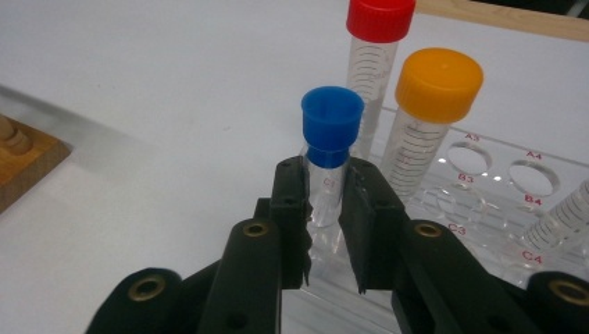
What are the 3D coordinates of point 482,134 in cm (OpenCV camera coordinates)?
(14.2, -2.4, 22.6)

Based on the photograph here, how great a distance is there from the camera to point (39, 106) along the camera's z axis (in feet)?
0.854

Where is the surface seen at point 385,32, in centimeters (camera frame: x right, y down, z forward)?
(2.9, -4.3, 9.6)

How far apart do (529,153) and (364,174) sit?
0.193 meters

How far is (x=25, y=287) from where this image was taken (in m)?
0.168

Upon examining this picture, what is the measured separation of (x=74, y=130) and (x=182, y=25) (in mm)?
166

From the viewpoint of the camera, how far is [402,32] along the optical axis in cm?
9.7

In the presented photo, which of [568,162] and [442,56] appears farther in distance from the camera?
[568,162]

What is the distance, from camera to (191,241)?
181 millimetres

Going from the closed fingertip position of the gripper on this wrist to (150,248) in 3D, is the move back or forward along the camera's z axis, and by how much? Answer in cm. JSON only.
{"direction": "forward", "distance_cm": 6.7}

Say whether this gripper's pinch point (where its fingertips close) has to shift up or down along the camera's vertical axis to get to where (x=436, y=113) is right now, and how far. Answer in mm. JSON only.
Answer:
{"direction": "up", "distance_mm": 21}

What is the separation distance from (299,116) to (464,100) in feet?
0.561

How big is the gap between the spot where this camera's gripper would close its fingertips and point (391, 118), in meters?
0.148

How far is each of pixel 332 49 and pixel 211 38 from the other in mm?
128

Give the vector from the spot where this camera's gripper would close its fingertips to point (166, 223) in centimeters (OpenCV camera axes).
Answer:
(-8.9, 2.9, 7.7)

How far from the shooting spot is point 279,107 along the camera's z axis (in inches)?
9.83

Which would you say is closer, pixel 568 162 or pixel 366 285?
pixel 366 285

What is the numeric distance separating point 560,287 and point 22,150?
0.281 meters

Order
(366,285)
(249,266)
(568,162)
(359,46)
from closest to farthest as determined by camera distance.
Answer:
(249,266) < (366,285) < (359,46) < (568,162)

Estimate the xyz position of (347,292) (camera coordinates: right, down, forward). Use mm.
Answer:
(29, 67, 159)

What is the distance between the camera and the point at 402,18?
0.093m

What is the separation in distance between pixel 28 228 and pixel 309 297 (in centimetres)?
18.1

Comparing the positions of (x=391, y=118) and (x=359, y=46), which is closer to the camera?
(x=359, y=46)

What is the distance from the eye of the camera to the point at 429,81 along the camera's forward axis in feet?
0.256

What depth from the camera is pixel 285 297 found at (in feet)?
0.528

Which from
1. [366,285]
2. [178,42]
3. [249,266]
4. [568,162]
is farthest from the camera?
[178,42]

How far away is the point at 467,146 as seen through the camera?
8.61 inches
